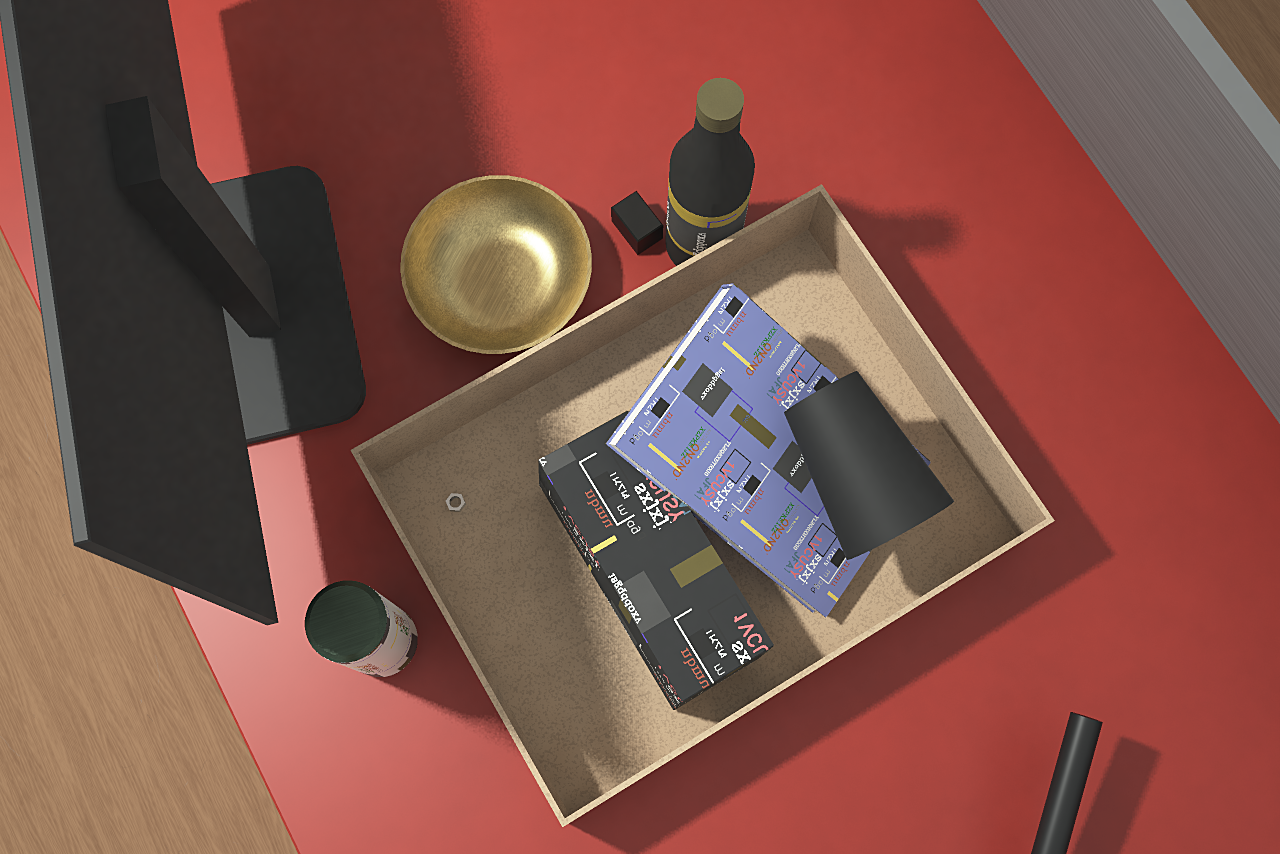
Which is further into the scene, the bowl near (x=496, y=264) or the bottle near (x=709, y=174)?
The bowl
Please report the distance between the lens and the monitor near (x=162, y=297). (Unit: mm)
About 813 mm
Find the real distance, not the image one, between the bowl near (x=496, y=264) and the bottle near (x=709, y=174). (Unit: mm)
About 227 mm
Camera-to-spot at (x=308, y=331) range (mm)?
About 1032 mm
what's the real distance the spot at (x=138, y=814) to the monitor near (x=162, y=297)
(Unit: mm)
About 1020 mm
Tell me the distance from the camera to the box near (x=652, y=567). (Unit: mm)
About 919 mm
